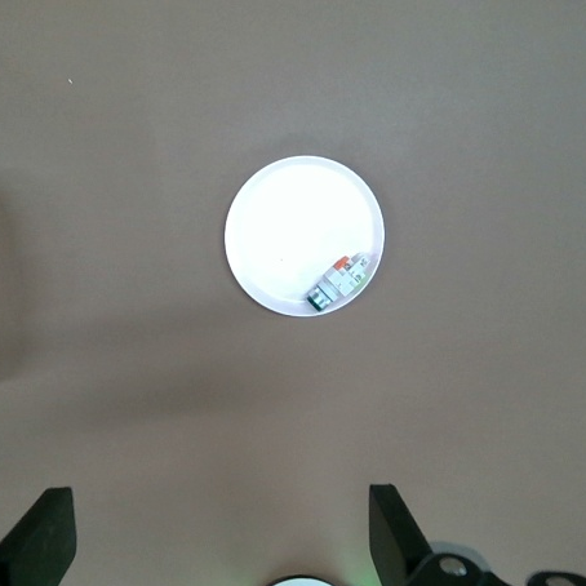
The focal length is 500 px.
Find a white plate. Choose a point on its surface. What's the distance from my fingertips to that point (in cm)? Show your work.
Where the fingertips would meet: at (221, 493), depth ~ 16.4 cm
White plate: at (305, 213), depth ~ 58.9 cm
Forward = object depth - fingertip depth = 58.9 - 16.4 = 42.5 cm
Right of the fingertips ~ 7.0 cm
Down from the fingertips ~ -17.5 cm
Total distance = sqrt(forward**2 + right**2 + down**2) = sqrt(42.5**2 + 7.0**2 + (-17.5)**2) = 46.5 cm
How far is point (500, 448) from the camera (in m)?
0.643
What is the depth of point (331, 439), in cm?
64.4
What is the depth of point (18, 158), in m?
0.582
